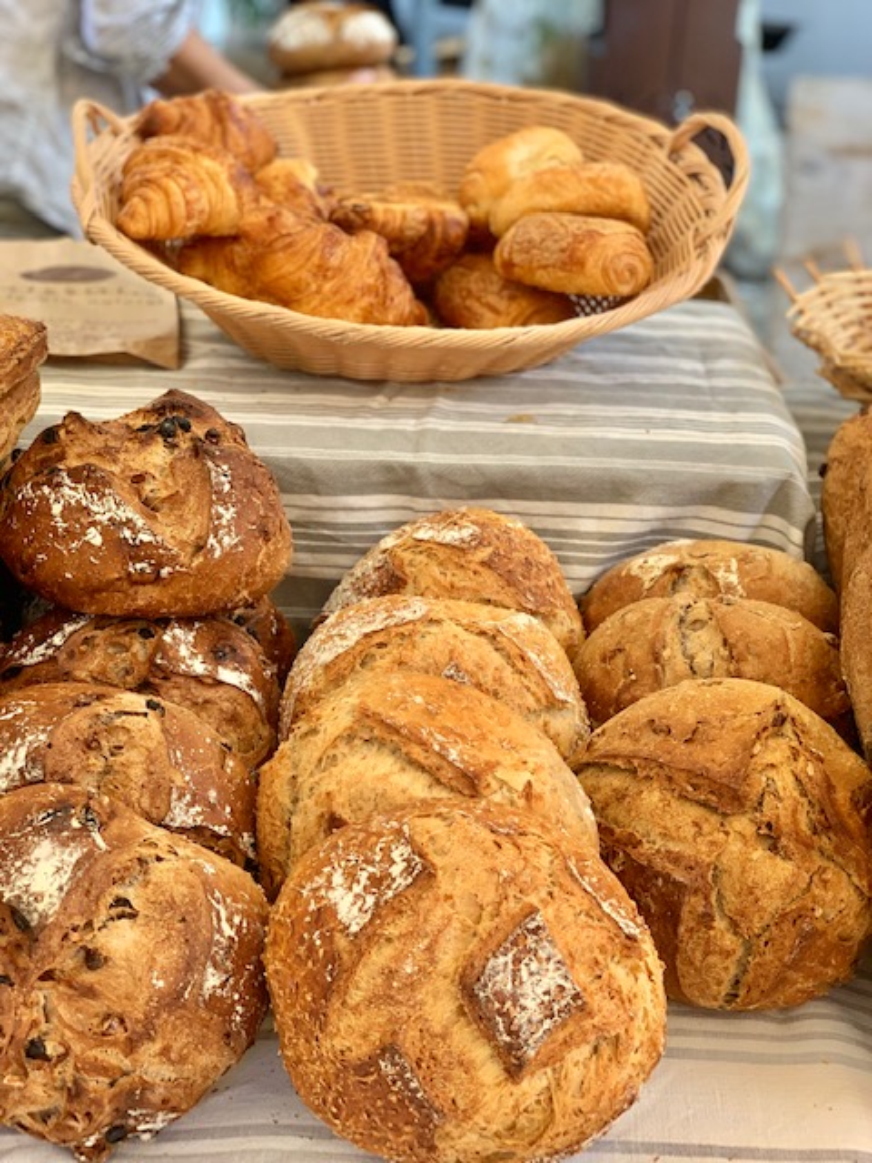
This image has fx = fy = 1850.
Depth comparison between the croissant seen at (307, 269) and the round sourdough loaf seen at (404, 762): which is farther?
The croissant
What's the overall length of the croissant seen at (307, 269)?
~160 mm
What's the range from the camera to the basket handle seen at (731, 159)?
~1317 mm
